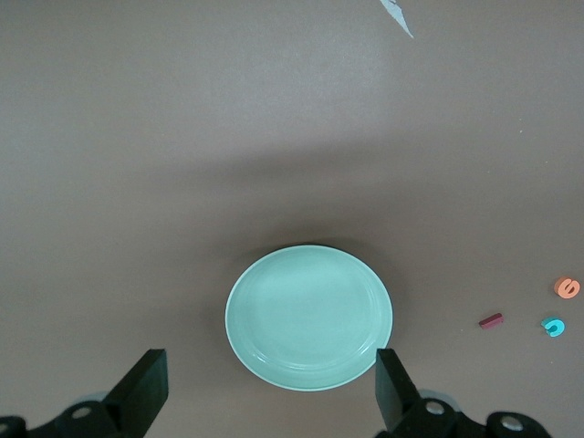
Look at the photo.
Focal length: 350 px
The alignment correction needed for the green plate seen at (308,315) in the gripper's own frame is 2.7 centimetres to the right and 7.5 centimetres down.
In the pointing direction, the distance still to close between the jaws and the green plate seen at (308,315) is 26.7 centimetres.
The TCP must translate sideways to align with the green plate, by 2.7 centimetres to the right.
